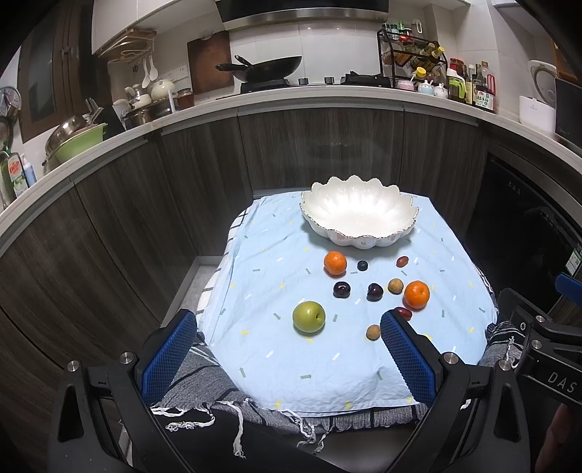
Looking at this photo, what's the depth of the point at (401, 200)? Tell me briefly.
Approximately 52.1 centimeters.
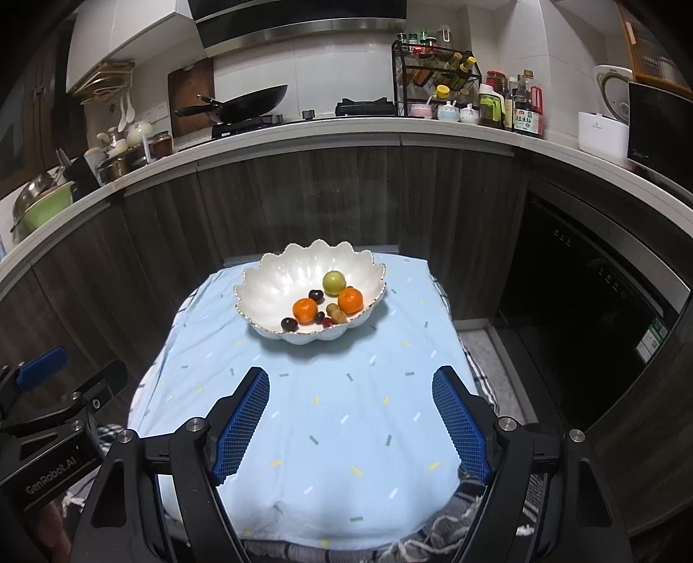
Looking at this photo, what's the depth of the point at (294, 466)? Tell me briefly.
Approximately 27.5 centimeters.
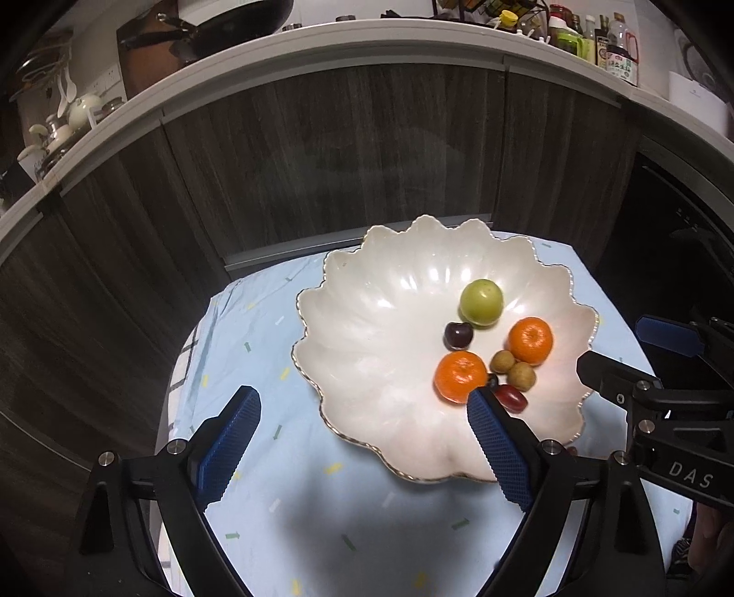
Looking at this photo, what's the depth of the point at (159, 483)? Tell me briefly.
Approximately 4.9 centimeters.
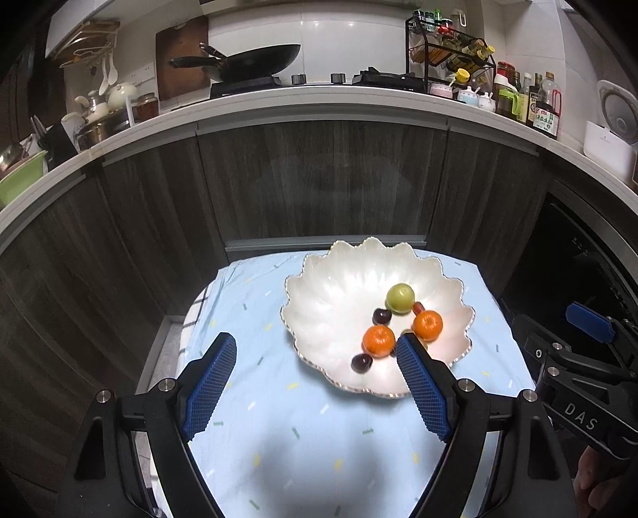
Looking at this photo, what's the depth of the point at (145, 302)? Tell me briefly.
Approximately 77.0 centimeters.
